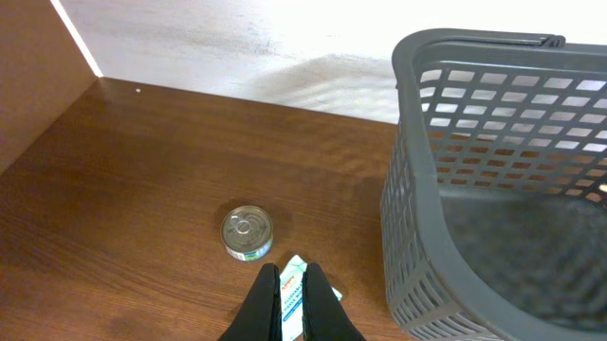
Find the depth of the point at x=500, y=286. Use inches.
17 inches
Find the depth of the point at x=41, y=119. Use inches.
23 inches
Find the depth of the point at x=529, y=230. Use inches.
19 inches
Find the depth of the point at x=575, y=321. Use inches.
16 inches
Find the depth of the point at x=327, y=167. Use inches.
22 inches
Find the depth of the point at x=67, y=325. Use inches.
16 inches
